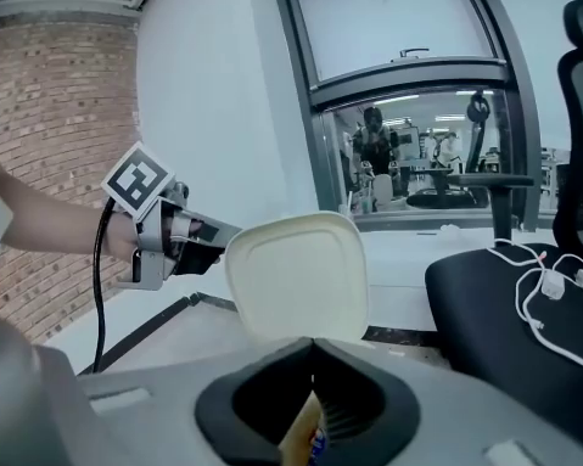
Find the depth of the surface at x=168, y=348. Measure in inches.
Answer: 34.1 inches.
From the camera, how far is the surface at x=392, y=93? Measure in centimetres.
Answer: 59.8 centimetres.
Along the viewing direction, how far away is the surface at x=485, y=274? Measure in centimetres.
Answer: 23.3 centimetres.
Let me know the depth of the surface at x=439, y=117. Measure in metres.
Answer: 0.561 metres.
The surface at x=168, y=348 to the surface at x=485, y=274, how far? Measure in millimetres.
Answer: 1401 millimetres.
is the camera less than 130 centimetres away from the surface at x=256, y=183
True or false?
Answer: True.
